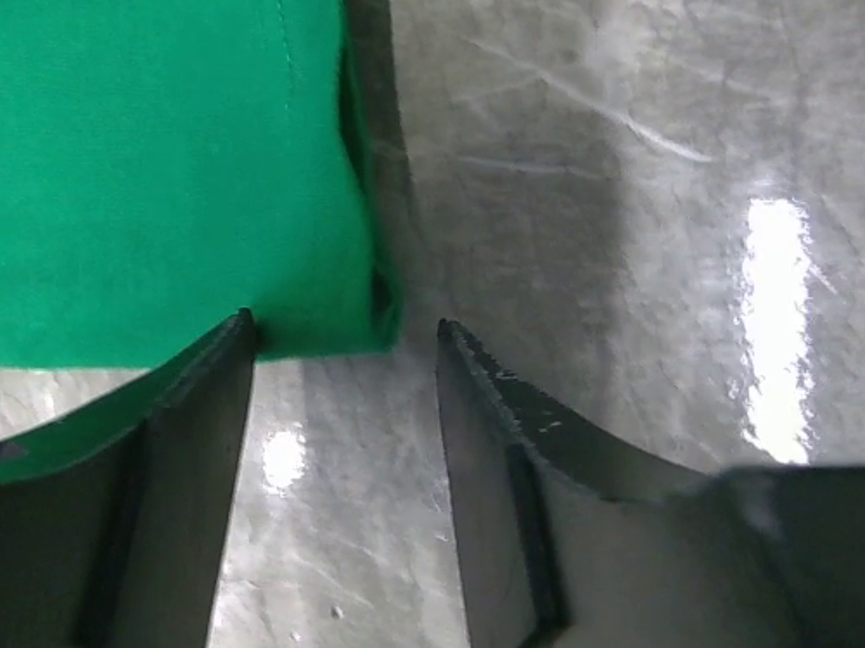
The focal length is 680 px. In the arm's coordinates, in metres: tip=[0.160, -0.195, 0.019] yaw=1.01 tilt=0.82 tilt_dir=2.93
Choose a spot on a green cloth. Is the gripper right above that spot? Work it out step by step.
Green cloth: pixel (87, 154)
Where the gripper would land: (349, 330)
Error right in the image ~ -0.072 m
Error up in the image ~ 0.039 m
Image right, in the arm's axes = (cos(yaw), sin(yaw)) = (cos(1.01), sin(1.01)) = (0.532, 0.847)
Image up, in the arm's axes = (-sin(yaw), cos(yaw)) = (-0.847, 0.532)
Move = error right * image right + error up * image up = -0.072 * (0.532, 0.847) + 0.039 * (-0.847, 0.532) = (-0.071, -0.040) m
New position = tip + move = (0.160, -0.195) + (-0.071, -0.040) = (0.089, -0.235) m
Distance to move = sqrt((-0.071)**2 + (-0.040)**2) = 0.081 m
Lined up (within 0.02 m)? 0.081 >= 0.02, so no
